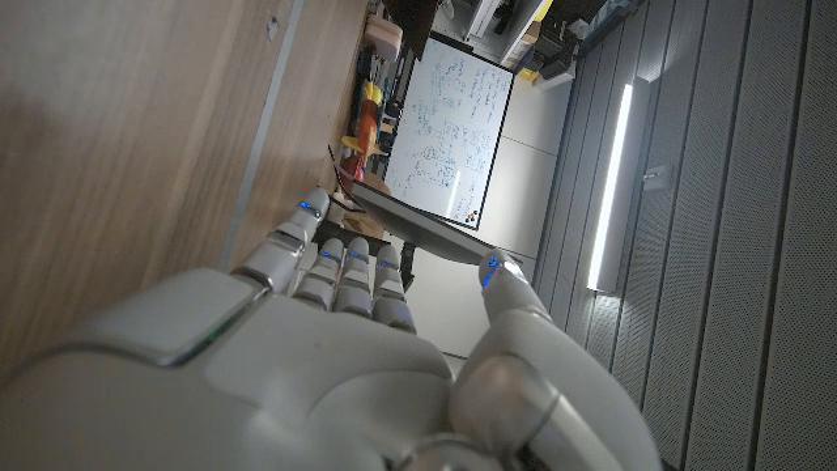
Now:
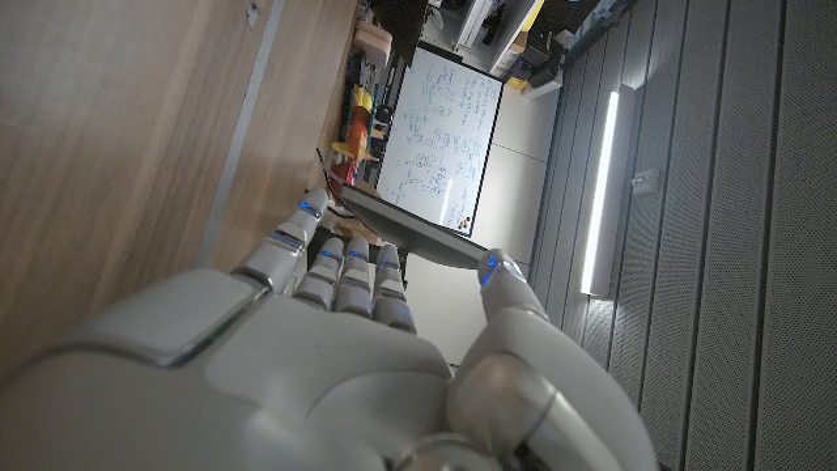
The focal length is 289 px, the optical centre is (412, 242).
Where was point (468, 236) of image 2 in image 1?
[475, 229]
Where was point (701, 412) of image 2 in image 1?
[704, 410]
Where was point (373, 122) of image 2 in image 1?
[382, 116]
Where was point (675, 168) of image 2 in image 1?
[688, 164]
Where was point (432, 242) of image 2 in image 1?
[437, 238]
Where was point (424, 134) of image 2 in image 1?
[433, 126]
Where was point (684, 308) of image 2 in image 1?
[692, 306]
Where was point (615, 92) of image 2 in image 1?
[629, 84]
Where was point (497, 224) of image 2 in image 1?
[505, 217]
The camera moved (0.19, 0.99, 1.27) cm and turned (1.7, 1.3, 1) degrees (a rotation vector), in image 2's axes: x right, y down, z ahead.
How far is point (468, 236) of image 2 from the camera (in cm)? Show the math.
Match in image 1: (475, 229)
Lens distortion: small
With the camera's turn undone = (475, 229) rotated by (-1.7, -1.3, -1) degrees = (468, 237)
Parallax in y = 237 - 236 = 1 px, too small to triangulate
Estimated depth ≈ 217.1 cm
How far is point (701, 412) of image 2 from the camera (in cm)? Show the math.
Match in image 1: (704, 410)
Lens distortion: small, but non-square pixels can throw off triangulation
Estimated depth ≈ 113.7 cm
